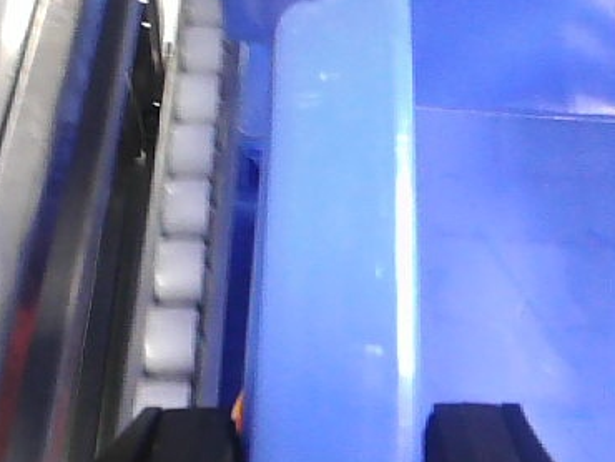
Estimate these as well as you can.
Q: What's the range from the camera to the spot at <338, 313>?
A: about 10.2 centimetres
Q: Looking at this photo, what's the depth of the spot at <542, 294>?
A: about 30.4 centimetres
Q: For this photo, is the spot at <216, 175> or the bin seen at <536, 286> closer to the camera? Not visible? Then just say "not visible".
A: the bin seen at <536, 286>
